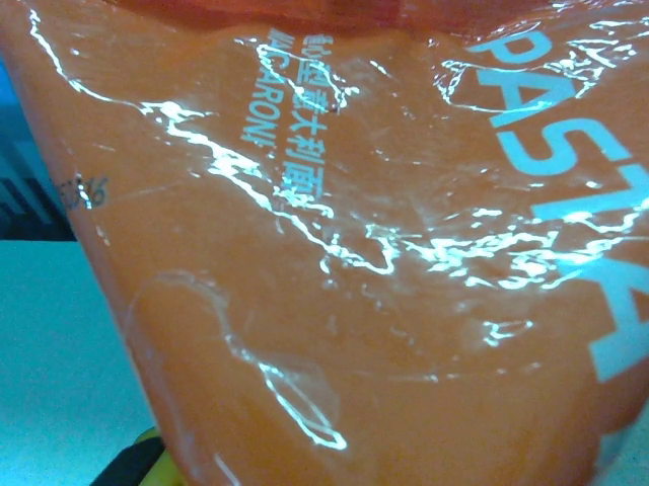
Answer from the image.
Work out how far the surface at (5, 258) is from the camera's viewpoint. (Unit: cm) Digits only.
34

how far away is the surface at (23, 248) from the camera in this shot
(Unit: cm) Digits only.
35

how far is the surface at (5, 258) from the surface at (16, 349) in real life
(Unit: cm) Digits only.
11

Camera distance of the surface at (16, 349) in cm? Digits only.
27

